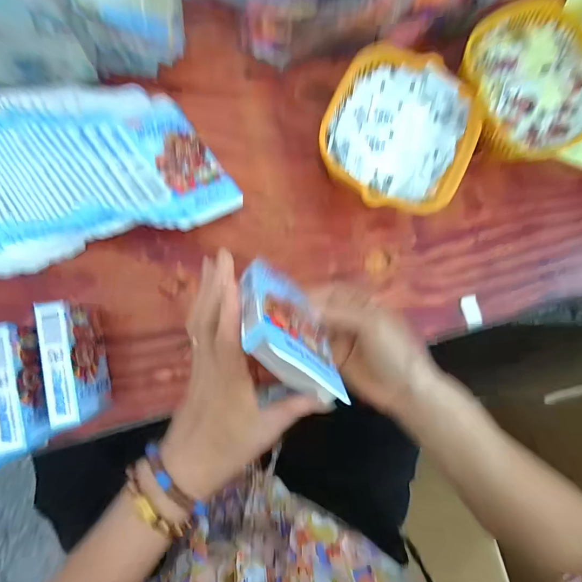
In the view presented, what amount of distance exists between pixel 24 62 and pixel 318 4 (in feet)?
0.837

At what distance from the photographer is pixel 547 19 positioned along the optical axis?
368 millimetres

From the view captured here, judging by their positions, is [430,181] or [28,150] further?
[430,181]

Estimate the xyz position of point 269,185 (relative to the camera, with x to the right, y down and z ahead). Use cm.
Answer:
(-2.2, -10.8, 36.4)

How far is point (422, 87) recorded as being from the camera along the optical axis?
341mm

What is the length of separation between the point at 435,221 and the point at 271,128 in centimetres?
20.2

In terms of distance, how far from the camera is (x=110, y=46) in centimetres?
30.0

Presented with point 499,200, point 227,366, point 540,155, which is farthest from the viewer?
point 499,200

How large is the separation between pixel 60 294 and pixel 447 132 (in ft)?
1.342

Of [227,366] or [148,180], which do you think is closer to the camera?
[227,366]

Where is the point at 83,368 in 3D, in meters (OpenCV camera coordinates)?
(-0.164, 0.061, 0.280)

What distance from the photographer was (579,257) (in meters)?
0.399

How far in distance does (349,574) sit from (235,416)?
13.8 centimetres

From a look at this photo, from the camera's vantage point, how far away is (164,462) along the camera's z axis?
0.255 m

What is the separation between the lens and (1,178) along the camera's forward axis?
0.300 metres

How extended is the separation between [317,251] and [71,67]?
278mm

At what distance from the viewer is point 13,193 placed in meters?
0.302

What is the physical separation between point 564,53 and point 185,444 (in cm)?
52.1

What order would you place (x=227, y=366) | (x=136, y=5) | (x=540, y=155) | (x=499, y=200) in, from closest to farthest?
(x=227, y=366), (x=136, y=5), (x=540, y=155), (x=499, y=200)

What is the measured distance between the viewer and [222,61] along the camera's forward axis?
36.9 cm

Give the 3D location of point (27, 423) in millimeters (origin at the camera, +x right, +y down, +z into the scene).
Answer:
(-196, 98, 263)

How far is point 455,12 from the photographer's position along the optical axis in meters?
0.363

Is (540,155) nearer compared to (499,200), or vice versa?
(540,155)
